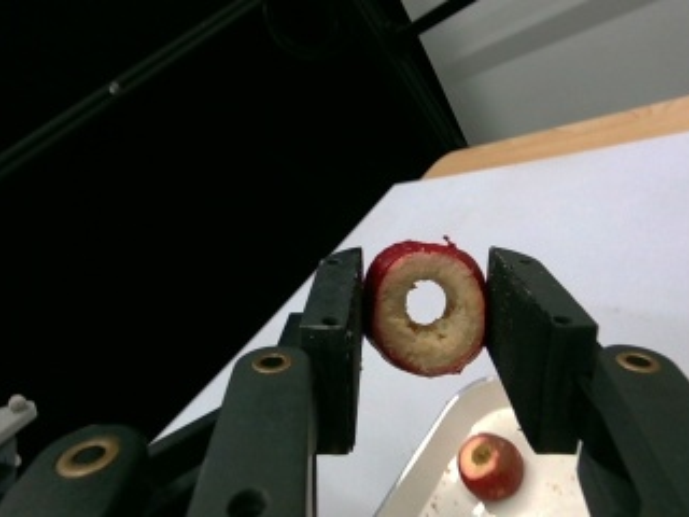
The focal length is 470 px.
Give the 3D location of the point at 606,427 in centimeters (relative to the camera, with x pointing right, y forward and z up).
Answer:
(3.6, 6.1, -2.3)

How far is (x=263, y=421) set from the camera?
0.191ft

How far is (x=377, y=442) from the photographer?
28.9 centimetres

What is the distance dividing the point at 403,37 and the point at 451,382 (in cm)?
122.7

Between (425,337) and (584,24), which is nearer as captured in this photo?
(425,337)

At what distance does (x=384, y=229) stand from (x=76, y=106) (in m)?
0.861

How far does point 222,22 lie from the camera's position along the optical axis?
1.192 m

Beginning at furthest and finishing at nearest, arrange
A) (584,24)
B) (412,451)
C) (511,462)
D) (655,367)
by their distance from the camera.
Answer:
(584,24)
(412,451)
(511,462)
(655,367)

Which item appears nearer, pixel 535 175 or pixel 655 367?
pixel 655 367

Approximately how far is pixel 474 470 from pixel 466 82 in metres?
1.617

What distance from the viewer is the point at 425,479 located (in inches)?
9.21

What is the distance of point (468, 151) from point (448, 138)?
2.814 ft

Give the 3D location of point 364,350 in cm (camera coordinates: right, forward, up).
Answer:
(1.7, 37.8, -7.4)

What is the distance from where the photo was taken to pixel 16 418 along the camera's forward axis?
18.6cm

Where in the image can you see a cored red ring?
[425, 311]

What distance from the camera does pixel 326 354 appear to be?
0.073 m

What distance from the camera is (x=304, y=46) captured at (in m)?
1.316

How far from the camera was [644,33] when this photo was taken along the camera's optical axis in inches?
45.74
